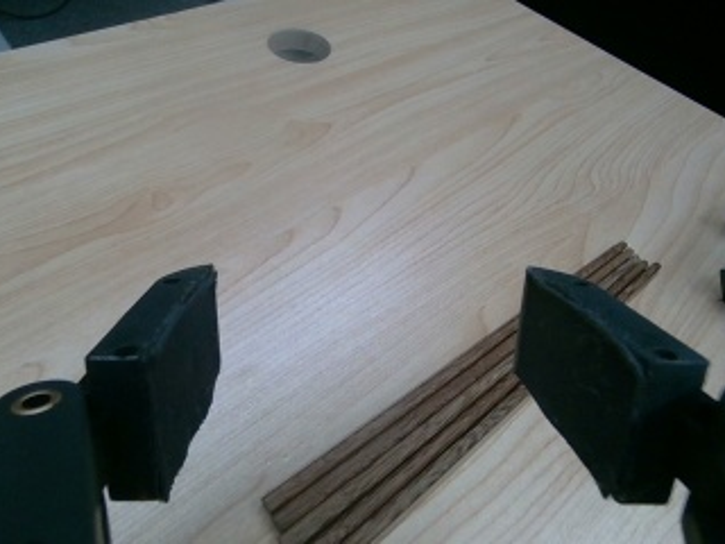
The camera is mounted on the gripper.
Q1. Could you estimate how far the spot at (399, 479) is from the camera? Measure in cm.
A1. 19.3

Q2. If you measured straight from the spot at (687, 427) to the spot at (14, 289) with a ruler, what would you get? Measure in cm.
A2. 24.8

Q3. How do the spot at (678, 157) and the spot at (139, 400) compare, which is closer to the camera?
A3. spot at (139, 400)

